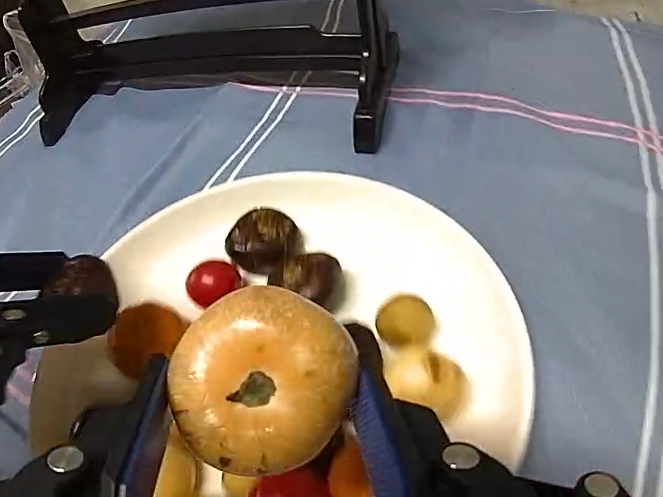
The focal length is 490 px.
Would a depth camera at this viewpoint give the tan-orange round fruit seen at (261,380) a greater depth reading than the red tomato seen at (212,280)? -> No
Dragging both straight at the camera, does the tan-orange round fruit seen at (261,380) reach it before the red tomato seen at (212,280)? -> Yes
